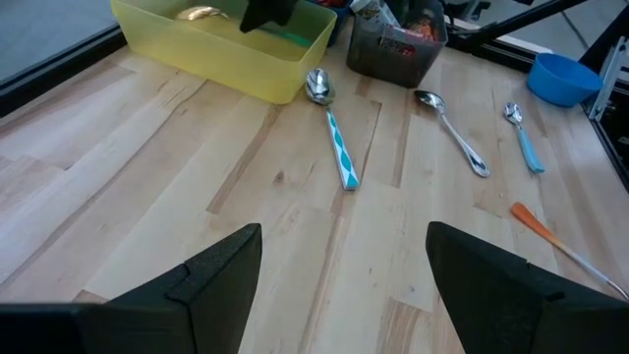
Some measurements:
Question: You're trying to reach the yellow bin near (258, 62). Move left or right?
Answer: Left, as far as I can tell.

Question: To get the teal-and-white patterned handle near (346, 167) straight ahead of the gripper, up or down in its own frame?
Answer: You'd move down.

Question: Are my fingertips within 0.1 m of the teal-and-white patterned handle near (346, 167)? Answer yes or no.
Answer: no

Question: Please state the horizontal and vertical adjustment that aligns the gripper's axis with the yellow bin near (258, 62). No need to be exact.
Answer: It's 8 cm left and 6 cm up in the gripper's frame.

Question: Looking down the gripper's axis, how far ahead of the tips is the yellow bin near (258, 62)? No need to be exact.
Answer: Estimated 30 cm.

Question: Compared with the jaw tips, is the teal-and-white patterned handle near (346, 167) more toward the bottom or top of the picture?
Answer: The teal-and-white patterned handle near (346, 167) is closer to the top edge than the jaw tips.

